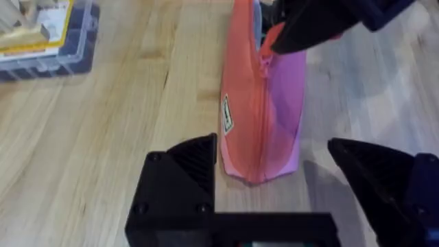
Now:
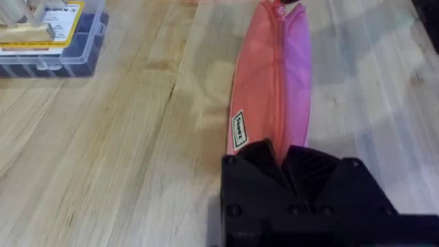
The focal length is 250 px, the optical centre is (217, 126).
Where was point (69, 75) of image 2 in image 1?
[68, 72]
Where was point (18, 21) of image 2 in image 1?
[13, 25]
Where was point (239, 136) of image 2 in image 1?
[227, 120]
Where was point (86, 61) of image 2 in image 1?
[81, 58]
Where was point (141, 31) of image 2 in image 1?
[132, 21]
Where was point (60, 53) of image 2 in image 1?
[56, 53]
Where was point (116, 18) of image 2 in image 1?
[107, 10]
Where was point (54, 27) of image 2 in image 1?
[48, 27]
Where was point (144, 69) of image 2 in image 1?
[138, 60]
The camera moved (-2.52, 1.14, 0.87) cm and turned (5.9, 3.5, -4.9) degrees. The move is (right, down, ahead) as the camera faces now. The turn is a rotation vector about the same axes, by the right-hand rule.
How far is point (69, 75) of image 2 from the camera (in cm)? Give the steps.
In image 1: (68, 72)
Lens distortion: small
With the camera's turn undone = (68, 72) rotated by (-5.9, -3.5, 4.9) degrees = (54, 84)
Shift in x = 54 - 69 = -15 px
Pixels from centre = 54 - 217 = -163 px
Depth = (focal length * move right - pixels from centre * move ahead) / shift = (250 * (-2.52) - (-163) * 0.87) / (-15) = (-630 - (-141.81)) / (-15) = -488.19 / (-15) = 32.5 cm
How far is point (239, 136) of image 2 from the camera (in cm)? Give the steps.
In image 1: (227, 120)
Lens distortion: small
With the camera's turn undone = (227, 120) rotated by (-5.9, -3.5, 4.9) degrees = (211, 146)
Shift in x = 211 - 239 = -28 px
Pixels from centre = 211 - 217 = -6 px
Depth = (focal length * move right - pixels from centre * move ahead) / shift = (250 * (-2.52) - (-6) * 0.87) / (-28) = (-630 - (-5.22)) / (-28) = -624.78 / (-28) = 22.3 cm
